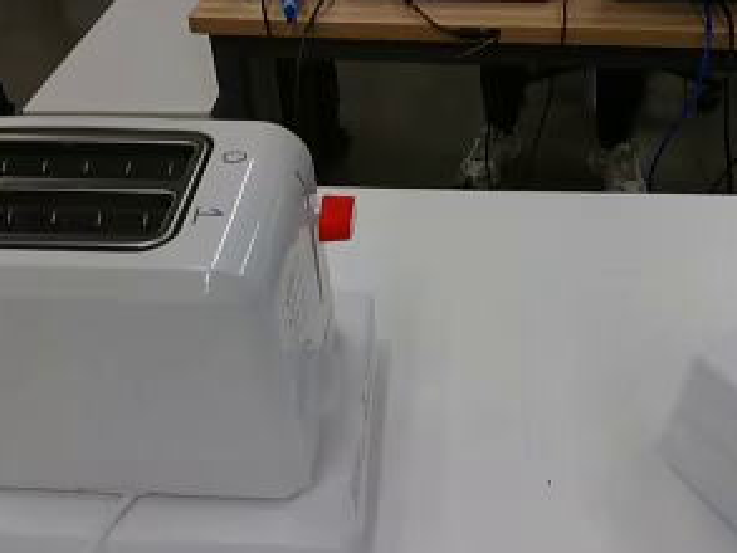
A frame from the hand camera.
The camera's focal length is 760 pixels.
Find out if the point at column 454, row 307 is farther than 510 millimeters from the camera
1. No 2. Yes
2
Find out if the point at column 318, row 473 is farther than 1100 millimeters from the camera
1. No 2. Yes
1
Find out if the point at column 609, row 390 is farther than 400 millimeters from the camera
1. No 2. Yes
2
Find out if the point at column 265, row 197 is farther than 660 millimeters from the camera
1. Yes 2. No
2
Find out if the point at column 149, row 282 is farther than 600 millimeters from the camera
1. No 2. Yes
1
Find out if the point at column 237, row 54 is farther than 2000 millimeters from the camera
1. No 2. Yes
1
